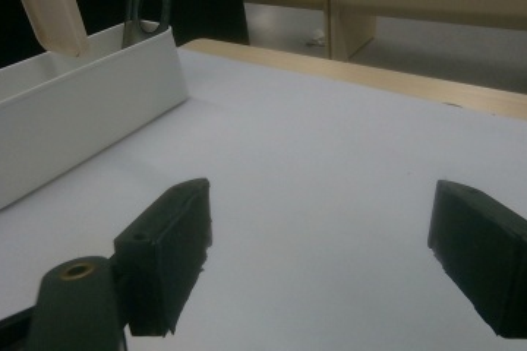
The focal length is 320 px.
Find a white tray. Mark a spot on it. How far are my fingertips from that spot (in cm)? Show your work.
Where the fingertips would meet: at (317, 194), depth: about 11.2 cm
White tray: at (65, 103), depth: about 32.1 cm
Ahead = object depth - fingertip depth = 32.1 - 11.2 = 20.9 cm
Right of the fingertips: about -23.9 cm
Down from the fingertips: about -8.1 cm
Distance = sqrt(ahead^2 + right^2 + down^2) = sqrt(20.9^2 + (-23.9)^2 + (-8.1)^2) = 32.8 cm
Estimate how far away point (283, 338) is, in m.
0.201
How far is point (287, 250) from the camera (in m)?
0.248
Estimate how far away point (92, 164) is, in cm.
35.7
